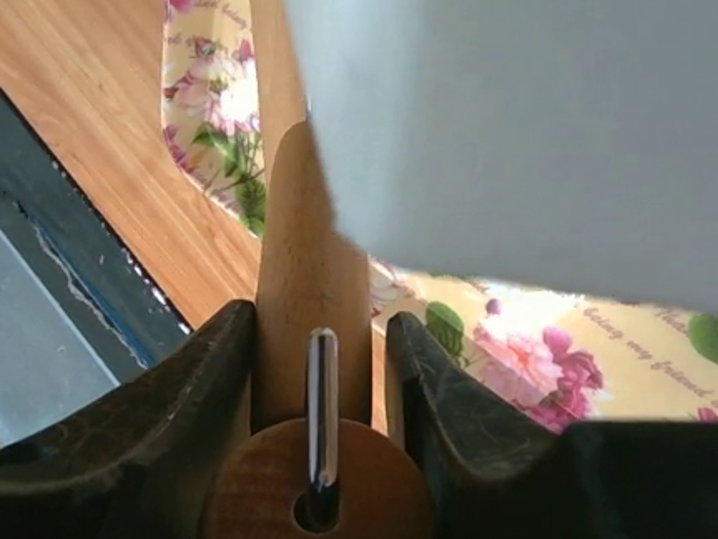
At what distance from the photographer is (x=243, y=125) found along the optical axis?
27.4cm

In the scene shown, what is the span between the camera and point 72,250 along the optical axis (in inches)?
17.12

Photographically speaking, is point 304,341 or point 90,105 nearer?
point 304,341

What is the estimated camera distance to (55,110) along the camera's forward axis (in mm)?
369

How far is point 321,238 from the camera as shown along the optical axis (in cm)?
14.5

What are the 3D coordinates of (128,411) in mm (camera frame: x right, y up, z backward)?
(-29, -18, -91)

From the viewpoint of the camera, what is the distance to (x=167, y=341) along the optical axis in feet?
1.348

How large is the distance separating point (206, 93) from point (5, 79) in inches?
7.12

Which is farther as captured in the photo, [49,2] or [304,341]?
[49,2]

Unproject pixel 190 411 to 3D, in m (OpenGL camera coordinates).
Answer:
(-0.021, -0.018, -0.091)

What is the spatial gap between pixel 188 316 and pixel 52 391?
27.3 cm

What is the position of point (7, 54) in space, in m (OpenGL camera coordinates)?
(-0.189, 0.116, -0.373)

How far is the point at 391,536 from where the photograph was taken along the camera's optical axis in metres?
0.086

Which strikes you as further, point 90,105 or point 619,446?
point 90,105

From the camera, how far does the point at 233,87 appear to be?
268 millimetres

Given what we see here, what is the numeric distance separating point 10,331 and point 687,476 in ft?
2.055

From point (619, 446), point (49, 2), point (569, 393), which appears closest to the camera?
point (619, 446)

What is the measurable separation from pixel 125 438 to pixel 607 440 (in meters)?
0.062

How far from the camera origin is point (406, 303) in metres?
0.262

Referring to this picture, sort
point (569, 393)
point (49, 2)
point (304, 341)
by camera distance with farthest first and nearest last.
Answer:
point (49, 2) > point (569, 393) > point (304, 341)

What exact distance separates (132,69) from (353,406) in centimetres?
23.5

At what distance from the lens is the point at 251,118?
269 mm

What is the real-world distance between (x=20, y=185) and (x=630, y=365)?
37.7cm
